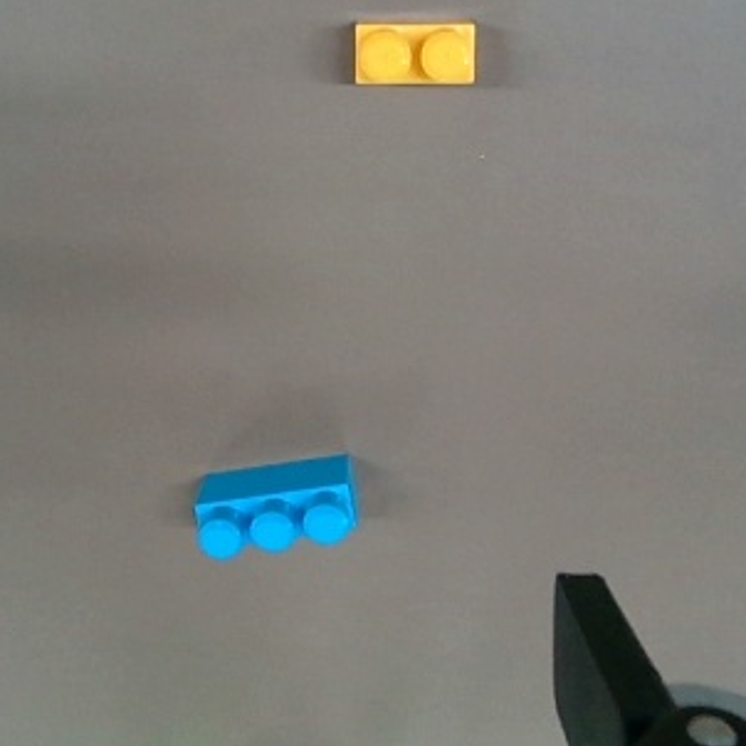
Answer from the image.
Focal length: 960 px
<question>how wide would u say the blue brick is
I need it in m. Round it.</question>
<answer>0.05 metres</answer>
<question>Check the length of the blue brick. I need it in m. Round it.</question>
<answer>0.10 metres</answer>
<question>Find the real distance, not the image one, between the blue brick at (270, 505) and the yellow block at (435, 50). I need it in m. Round it.</question>
<answer>0.29 metres</answer>
